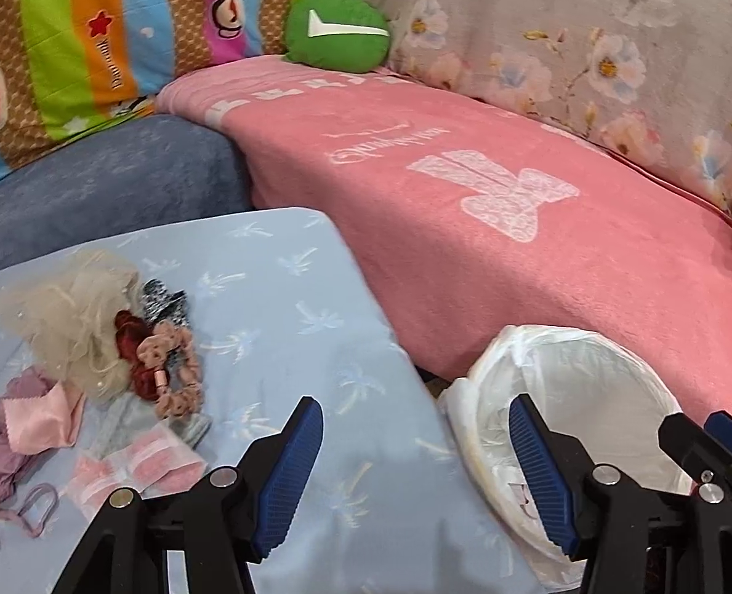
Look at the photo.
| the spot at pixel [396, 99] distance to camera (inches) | 32 |
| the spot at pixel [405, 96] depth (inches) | 34 |
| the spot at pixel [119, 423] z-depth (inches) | 10 |
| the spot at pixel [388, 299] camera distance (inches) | 22 |
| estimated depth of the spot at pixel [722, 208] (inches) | 24 |
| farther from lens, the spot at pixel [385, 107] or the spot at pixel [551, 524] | spot at pixel [385, 107] |
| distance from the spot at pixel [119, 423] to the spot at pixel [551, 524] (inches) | 12 |
